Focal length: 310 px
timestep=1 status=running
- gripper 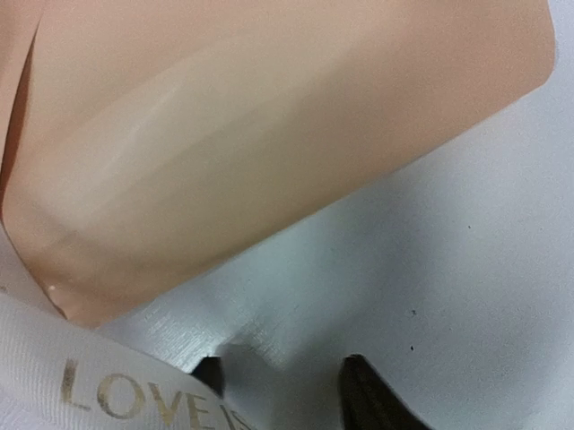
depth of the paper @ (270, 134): Roughly 114mm.
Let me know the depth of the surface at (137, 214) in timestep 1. 109mm from the camera.
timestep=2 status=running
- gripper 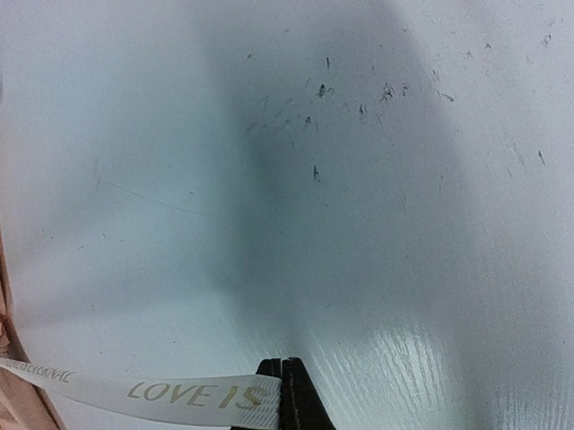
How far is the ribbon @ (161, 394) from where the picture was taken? Close to 89mm.
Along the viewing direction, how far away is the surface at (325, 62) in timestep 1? Its depth is about 119mm.
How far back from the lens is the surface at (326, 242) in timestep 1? About 107mm from the camera.
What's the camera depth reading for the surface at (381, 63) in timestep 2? The surface at (381, 63) in timestep 2 sits about 107mm away.
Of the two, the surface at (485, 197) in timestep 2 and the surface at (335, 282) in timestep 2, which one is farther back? The surface at (335, 282) in timestep 2 is deeper.
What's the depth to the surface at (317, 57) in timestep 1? The depth is 119mm.
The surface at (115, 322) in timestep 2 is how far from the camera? Roughly 171mm from the viewpoint.
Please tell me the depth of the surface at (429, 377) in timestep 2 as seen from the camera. I'd estimate 115mm.
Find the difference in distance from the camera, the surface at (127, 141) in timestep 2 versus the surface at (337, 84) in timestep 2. 36mm farther.
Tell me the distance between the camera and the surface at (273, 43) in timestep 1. Estimated at 120mm.
